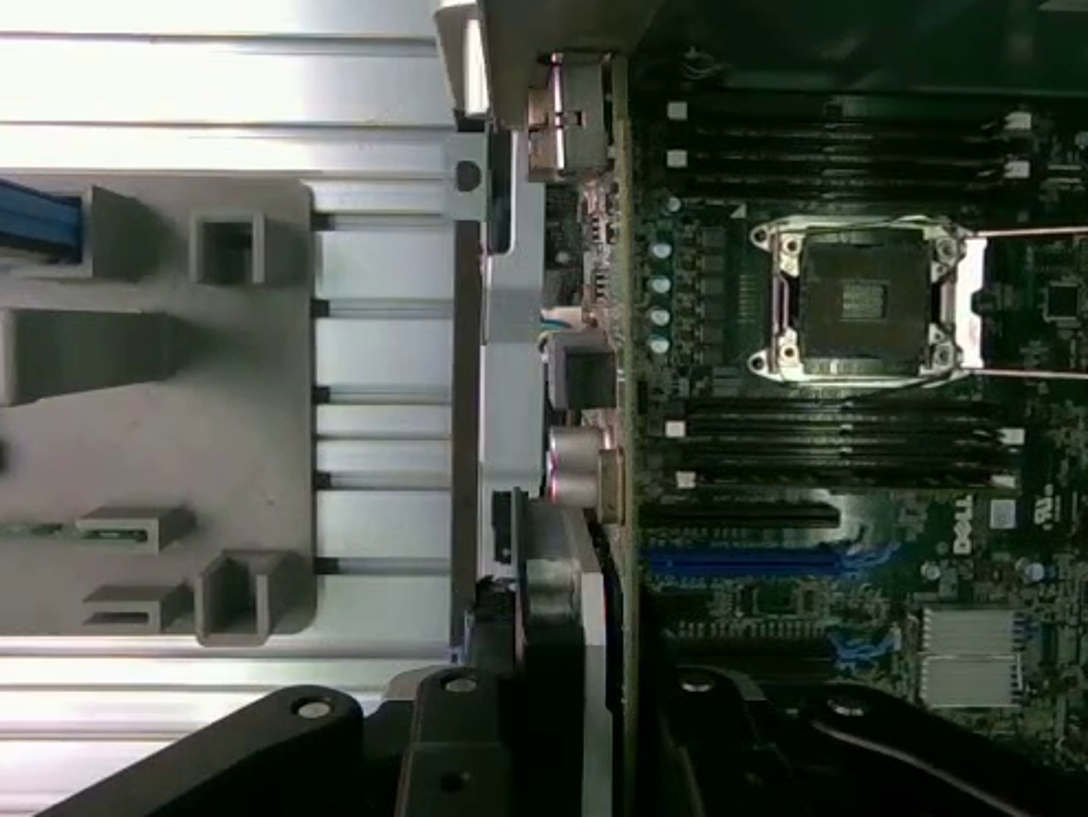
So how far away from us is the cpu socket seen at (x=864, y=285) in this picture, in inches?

14.9 inches

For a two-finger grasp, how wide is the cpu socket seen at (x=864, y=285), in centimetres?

7.9 centimetres

